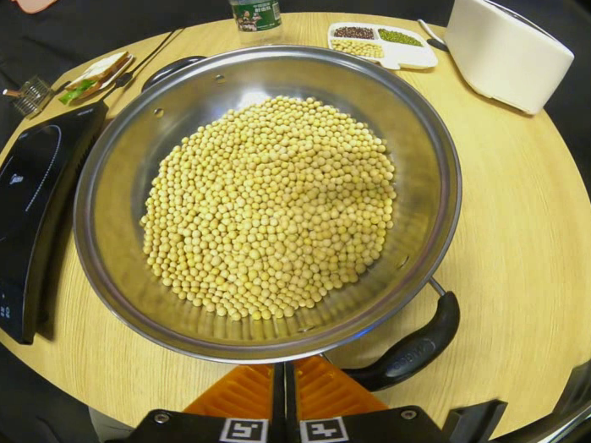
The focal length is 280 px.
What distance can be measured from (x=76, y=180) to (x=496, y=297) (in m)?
0.45

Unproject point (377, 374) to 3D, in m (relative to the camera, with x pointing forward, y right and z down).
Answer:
(0.123, 0.047, 0.095)

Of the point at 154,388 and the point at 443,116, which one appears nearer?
the point at 154,388

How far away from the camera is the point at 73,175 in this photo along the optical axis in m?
0.23

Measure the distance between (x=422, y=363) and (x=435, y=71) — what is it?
38.6 cm

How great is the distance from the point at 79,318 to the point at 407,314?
30.1 cm

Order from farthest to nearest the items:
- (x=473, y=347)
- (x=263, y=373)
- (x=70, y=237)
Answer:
(x=70, y=237), (x=473, y=347), (x=263, y=373)

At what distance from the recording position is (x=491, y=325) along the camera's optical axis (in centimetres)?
15.6

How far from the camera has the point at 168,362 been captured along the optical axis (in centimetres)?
17.5

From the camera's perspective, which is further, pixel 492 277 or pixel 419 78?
pixel 419 78

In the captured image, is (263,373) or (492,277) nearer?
(263,373)

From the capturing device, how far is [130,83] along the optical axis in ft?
1.13

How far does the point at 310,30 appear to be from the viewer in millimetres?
367

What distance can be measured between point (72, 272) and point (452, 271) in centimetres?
36.0

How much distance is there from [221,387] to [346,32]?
0.50m

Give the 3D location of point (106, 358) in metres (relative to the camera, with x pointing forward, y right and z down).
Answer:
(0.175, -0.175, 0.145)

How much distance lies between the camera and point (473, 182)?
210mm

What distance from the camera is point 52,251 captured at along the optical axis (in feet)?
0.73

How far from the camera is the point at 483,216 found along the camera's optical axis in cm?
19.5

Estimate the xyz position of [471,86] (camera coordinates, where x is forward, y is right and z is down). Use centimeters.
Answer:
(25.1, 22.8, -19.6)

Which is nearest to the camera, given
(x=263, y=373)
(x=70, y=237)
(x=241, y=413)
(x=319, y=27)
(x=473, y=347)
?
(x=241, y=413)

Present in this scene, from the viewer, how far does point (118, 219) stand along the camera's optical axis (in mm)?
180

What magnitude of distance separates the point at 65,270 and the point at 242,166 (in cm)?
23.7
